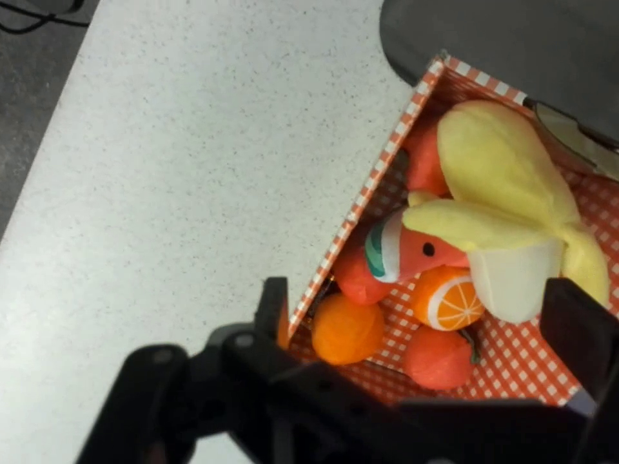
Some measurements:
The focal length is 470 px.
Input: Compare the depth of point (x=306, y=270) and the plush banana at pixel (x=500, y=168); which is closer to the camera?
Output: the plush banana at pixel (x=500, y=168)
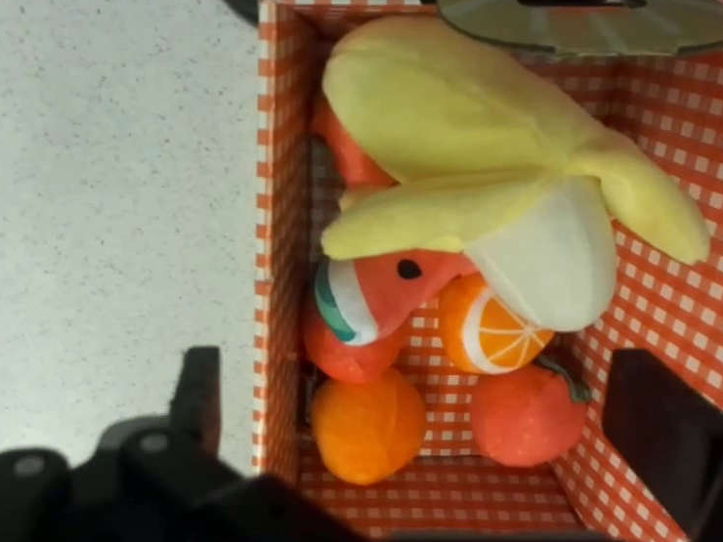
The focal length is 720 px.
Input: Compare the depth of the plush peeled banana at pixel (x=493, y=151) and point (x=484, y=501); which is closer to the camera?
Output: the plush peeled banana at pixel (x=493, y=151)
